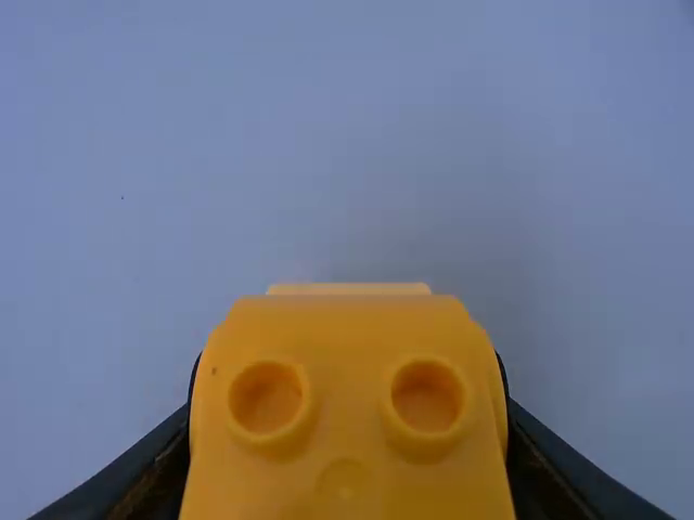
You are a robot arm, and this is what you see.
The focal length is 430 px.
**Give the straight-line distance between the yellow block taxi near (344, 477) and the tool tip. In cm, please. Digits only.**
3.6

